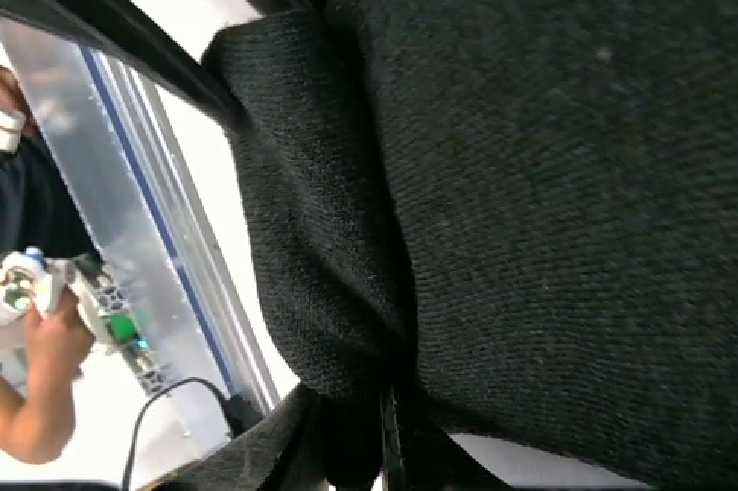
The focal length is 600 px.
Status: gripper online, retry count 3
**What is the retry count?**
The retry count is 3.

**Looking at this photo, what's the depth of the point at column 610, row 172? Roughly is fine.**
70 mm.

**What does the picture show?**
A close-up of dark fabric at a gripper, with a person holding a white device in the background.

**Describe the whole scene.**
Dark ribbed or knitted fabric fills most of the view, with part of it bunched up near black gripper parts. Behind it is a pale surface with a metal-framed edge and a thin black cable. At the left, a person in dark clothing is holding a white device with a green part.

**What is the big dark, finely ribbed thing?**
It is a piece of dark fabric.

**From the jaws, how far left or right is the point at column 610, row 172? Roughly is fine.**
Right by 33 mm.

